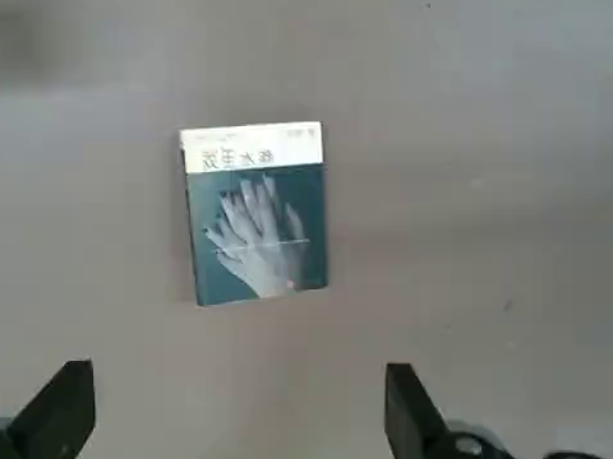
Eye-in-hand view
how far away is point (12, 341) from the camera in this shot 24.5in
Give me the depth of point (379, 246). 25.4in
Tell me the distance from the viewpoint to point (446, 430). 4.4in
What's the z-distance of point (557, 213) from the camera? 25.8in
